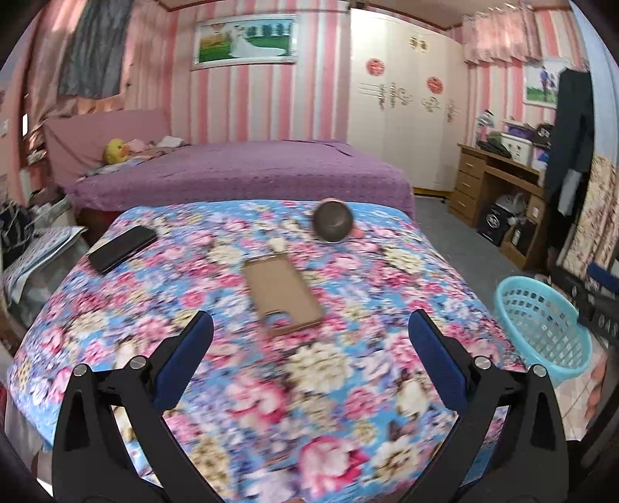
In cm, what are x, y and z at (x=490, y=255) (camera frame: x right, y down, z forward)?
(137.0, 7.2, 143.1)

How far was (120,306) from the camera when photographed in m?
0.24

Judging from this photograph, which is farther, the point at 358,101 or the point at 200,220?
the point at 358,101

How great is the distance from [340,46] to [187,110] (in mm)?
2081

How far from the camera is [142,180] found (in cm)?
98.4

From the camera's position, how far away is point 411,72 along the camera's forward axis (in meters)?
1.93

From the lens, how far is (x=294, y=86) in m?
2.44

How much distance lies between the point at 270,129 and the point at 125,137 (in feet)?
5.63

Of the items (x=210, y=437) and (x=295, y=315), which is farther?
(x=295, y=315)

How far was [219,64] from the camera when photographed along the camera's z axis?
2.15 m

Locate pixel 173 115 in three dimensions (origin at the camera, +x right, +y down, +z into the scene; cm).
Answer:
(-175.1, -169.0, 237.7)

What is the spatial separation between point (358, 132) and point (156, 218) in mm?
2257

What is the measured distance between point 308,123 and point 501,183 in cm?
227.8

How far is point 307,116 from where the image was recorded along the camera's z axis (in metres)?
2.65

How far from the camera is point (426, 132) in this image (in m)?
2.27

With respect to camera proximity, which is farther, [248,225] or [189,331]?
[248,225]

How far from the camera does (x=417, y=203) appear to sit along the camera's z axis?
236.9cm
